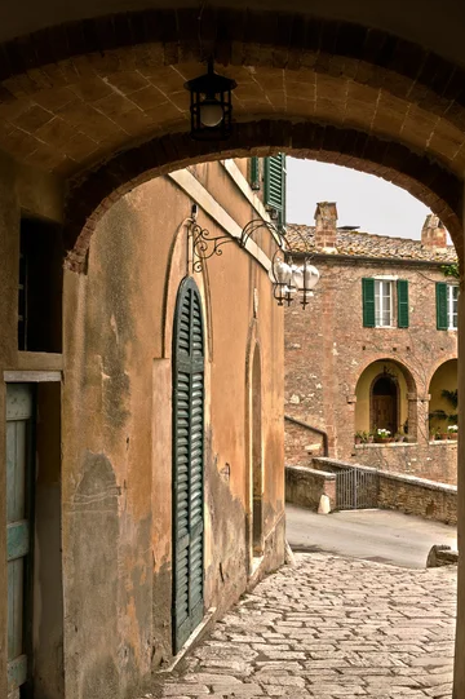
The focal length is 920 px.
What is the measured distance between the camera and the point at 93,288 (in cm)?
574

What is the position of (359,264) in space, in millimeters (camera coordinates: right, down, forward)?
(3954, -2648, 28658)

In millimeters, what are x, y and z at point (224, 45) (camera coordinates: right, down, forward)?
(-35, -1262, 3843)

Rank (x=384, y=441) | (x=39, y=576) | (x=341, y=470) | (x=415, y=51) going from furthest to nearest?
(x=384, y=441) > (x=341, y=470) > (x=39, y=576) > (x=415, y=51)

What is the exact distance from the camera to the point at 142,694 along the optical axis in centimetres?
644

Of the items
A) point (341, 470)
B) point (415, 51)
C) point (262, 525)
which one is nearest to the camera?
point (415, 51)

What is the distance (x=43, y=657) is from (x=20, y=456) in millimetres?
1145

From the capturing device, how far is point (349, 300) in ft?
94.0

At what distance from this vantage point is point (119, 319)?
6173mm

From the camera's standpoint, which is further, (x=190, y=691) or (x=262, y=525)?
(x=262, y=525)

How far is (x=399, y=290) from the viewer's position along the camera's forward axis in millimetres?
29347

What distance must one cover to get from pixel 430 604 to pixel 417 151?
650 centimetres

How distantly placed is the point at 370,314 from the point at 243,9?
84.2ft

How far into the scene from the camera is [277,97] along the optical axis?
16.2 ft

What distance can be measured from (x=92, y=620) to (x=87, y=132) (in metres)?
2.90

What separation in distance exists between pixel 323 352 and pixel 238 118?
76.2 feet

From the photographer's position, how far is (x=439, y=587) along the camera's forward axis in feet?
37.8

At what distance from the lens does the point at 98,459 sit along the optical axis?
228 inches

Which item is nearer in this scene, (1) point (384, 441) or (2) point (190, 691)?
(2) point (190, 691)

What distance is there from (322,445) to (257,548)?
1533 cm

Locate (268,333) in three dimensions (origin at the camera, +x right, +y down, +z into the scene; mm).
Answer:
(533, -232, 13815)

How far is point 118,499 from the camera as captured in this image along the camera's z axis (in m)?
6.08

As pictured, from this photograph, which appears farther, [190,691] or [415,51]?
[190,691]
